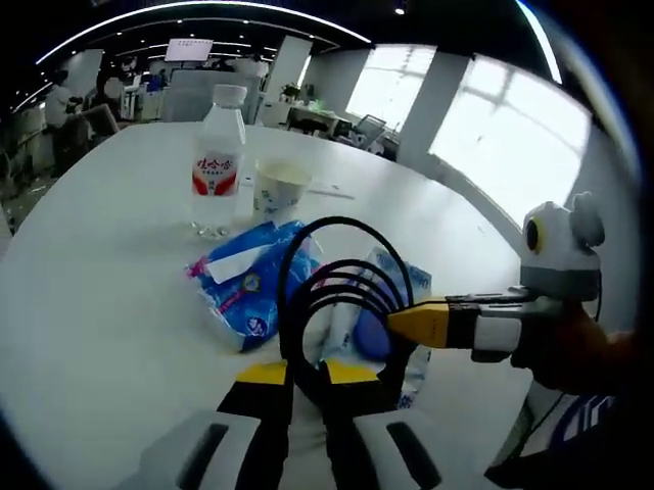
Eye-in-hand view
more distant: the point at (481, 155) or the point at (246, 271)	the point at (481, 155)
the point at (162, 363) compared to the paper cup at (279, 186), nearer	the point at (162, 363)
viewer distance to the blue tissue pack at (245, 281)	186 millimeters
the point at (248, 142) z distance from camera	536 millimeters
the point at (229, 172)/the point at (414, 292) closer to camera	the point at (229, 172)
